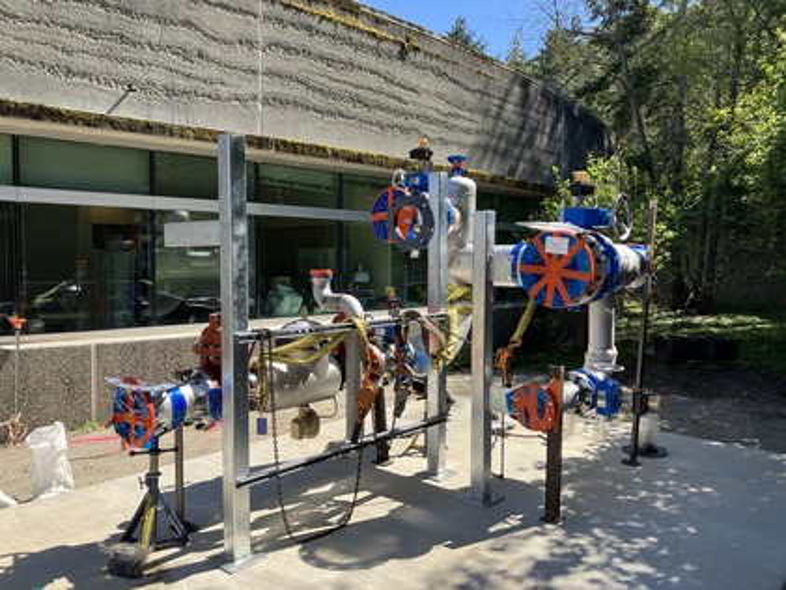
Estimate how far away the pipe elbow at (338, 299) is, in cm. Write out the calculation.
Edges: (312, 269), (356, 318)
Actual size ≈ 46.6 cm
Size in pixels = √((356 - 312)² + (318 - 269)²) = 66 px
Focal length ≈ 640 px
Distance from the camera = focal length × actual size / size in pixels = 640 × 46.6 / 66 = 451.9 cm
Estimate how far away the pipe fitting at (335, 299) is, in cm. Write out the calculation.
Edges: (311, 269), (355, 318)
Actual size ≈ 46.6 cm
Size in pixels = √((355 - 311)² + (318 - 269)²) = 66 px
Distance from the camera = focal length × actual size / size in pixels = 640 × 46.6 / 66 = 451.9 cm
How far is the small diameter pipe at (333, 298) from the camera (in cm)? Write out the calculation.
Edges: (311, 269), (355, 318)
Actual size ≈ 46.6 cm
Size in pixels = √((355 - 311)² + (318 - 269)²) = 66 px
Distance from the camera = focal length × actual size / size in pixels = 640 × 46.6 / 66 = 451.9 cm
